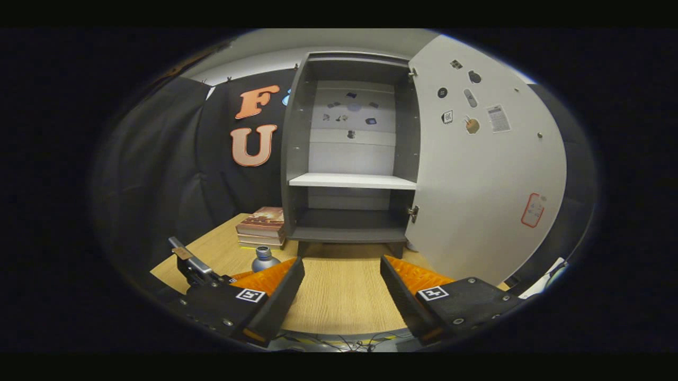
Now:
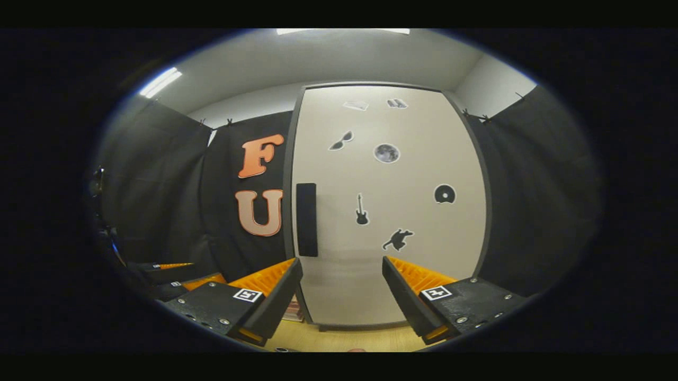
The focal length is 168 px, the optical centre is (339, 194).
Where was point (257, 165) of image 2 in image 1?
[253, 108]
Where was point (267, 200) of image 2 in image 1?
[260, 133]
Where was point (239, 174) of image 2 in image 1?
[236, 116]
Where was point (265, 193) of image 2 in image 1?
[258, 128]
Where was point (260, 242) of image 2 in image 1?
[249, 173]
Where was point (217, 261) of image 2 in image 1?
[206, 198]
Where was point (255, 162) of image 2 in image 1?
[252, 106]
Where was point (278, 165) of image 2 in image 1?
[273, 108]
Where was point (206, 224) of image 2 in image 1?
[199, 166]
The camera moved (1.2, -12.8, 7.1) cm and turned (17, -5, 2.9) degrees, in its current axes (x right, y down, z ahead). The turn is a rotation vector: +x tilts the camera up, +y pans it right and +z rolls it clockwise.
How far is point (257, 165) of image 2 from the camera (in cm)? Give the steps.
Match in image 1: (253, 108)
Lens distortion: too large to triangulate
Depth ≈ 87.2 cm
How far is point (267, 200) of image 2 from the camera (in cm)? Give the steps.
Match in image 1: (260, 133)
Lens distortion: too large to triangulate
Depth ≈ 83.0 cm
